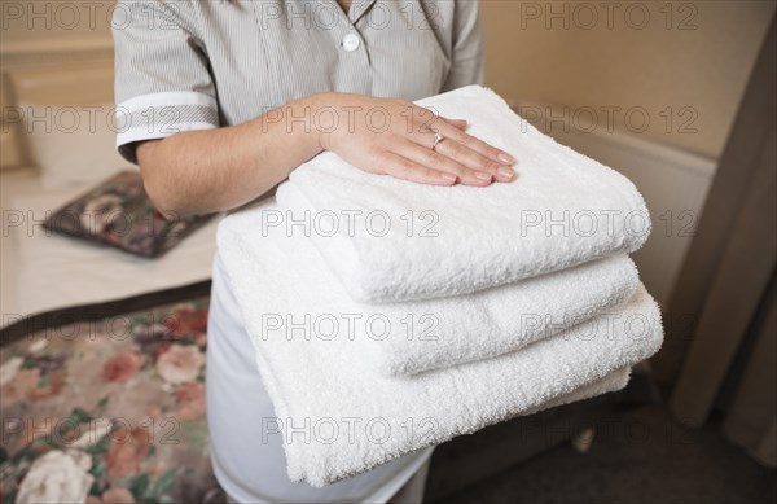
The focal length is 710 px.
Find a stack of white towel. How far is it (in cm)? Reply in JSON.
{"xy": [439, 297], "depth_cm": 52.7}
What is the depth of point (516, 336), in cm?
55.3
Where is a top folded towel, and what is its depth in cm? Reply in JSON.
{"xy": [466, 218], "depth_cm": 53.1}
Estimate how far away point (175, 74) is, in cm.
67.6
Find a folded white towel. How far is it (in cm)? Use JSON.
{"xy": [416, 404], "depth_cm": 54.1}
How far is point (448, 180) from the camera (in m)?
0.569
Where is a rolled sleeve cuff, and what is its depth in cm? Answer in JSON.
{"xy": [162, 118], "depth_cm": 66.6}
